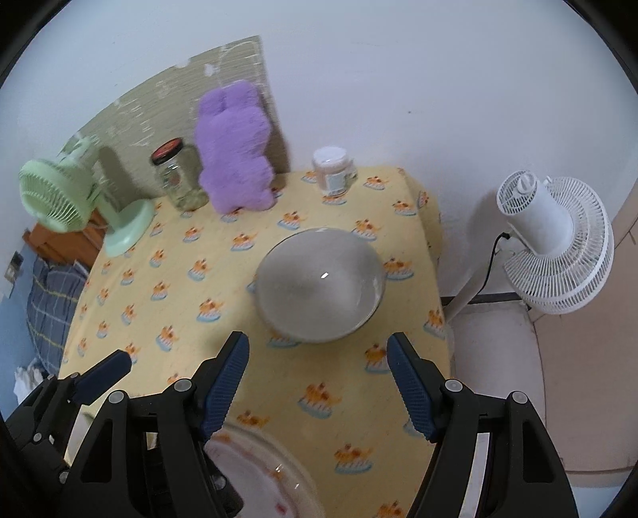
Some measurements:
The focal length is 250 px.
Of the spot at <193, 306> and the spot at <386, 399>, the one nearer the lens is the spot at <386, 399>.
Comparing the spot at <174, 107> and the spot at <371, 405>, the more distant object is the spot at <174, 107>.
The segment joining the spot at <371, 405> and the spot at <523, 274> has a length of 0.394 meters.
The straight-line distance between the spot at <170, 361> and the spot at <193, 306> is 0.088 meters.
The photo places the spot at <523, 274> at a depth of 0.355 meters.
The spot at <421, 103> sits 0.313 meters from the camera.
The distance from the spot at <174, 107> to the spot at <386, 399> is 0.565 meters.
